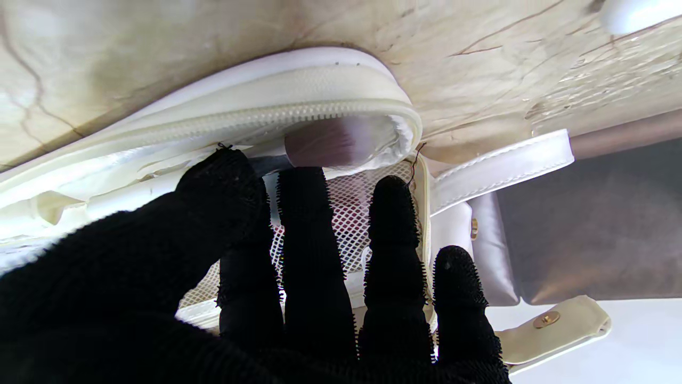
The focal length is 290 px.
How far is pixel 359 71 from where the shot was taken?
0.257 feet

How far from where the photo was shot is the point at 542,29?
0.283ft

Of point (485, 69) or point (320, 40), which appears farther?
point (485, 69)

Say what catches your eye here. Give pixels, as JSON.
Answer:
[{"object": "mesh pocket", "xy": [347, 214]}]

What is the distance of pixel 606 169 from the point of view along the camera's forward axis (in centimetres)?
37.7

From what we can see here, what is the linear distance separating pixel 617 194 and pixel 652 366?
20.7cm

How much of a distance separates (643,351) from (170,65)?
0.534 m

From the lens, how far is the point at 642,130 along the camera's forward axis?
358mm

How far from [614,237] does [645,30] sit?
0.377m

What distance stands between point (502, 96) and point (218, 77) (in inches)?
5.08

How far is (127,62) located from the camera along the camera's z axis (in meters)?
0.063

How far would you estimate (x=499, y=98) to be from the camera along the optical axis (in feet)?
0.462

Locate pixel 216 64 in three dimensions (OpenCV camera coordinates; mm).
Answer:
(-29, -34, 71)

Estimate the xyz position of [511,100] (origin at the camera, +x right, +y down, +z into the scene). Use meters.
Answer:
(0.090, -0.052, 0.147)

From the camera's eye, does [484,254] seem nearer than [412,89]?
No

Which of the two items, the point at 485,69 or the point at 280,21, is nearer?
the point at 280,21

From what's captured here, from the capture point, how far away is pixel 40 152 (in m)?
0.098

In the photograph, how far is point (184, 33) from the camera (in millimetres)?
58
